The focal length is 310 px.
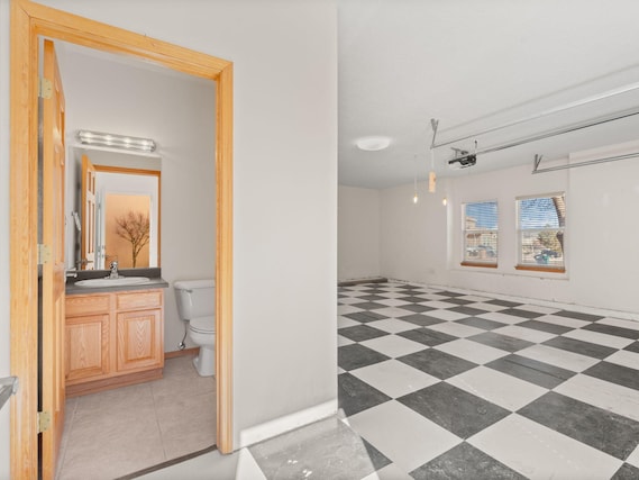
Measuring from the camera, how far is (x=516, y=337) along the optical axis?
3.50 meters

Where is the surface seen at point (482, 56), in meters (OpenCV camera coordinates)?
(1.24, -1.39, 2.38)

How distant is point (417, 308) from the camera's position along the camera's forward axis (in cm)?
502

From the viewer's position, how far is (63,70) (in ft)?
8.83

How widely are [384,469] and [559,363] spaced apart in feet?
7.26

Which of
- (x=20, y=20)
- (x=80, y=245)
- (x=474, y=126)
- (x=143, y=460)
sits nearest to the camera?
(x=20, y=20)

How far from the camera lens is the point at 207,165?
3.20 meters

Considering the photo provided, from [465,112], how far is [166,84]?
3060 millimetres

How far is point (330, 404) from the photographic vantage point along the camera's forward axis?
1969 mm

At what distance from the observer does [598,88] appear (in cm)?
279

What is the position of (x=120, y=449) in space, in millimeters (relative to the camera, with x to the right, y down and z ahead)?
(-1060, 1115, 1700)

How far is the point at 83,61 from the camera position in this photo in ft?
9.06

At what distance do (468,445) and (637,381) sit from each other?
6.05 feet

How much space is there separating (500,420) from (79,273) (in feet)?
11.0

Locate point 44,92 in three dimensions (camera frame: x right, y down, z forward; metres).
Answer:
(-1.27, -0.68, 1.48)

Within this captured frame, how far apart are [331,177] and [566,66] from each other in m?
2.18

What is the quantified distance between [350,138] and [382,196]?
4060 millimetres

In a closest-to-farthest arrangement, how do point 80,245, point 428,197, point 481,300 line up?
point 80,245, point 481,300, point 428,197

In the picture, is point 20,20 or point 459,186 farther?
point 459,186

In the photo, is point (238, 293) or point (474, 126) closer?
point (238, 293)

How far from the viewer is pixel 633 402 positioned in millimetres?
2100

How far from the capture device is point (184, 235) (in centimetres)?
314
